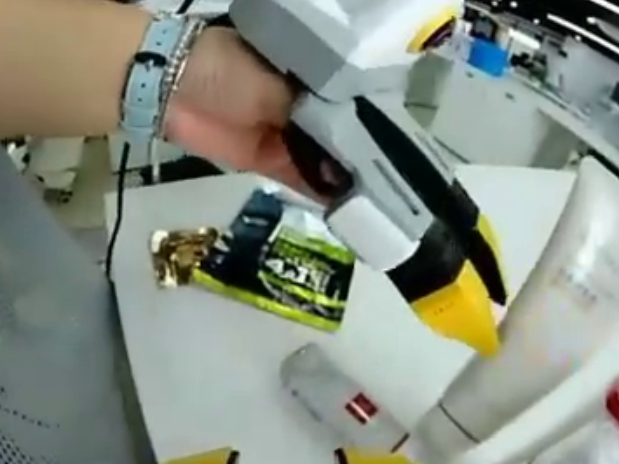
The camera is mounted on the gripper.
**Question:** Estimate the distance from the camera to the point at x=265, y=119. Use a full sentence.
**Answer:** The distance between the lens and the point at x=265, y=119 is 5.9 inches.

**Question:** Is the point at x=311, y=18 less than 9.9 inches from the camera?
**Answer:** yes

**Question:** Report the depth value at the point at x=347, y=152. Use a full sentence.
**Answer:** Measured from the camera, the point at x=347, y=152 is 5.0 inches away.

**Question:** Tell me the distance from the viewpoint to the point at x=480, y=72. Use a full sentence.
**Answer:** Along the camera's viewing axis, the point at x=480, y=72 is 94.3 inches out.

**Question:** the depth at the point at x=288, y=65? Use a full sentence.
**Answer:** The point at x=288, y=65 lies at roughly 4.7 inches from the camera.

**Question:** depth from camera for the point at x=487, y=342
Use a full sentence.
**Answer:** The camera sees the point at x=487, y=342 at a depth of 5.6 inches.

